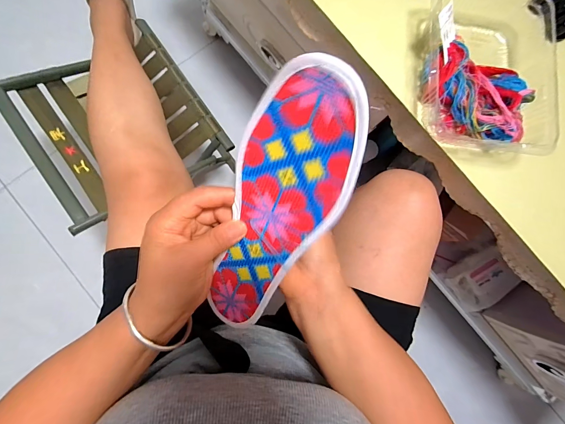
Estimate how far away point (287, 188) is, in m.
0.225
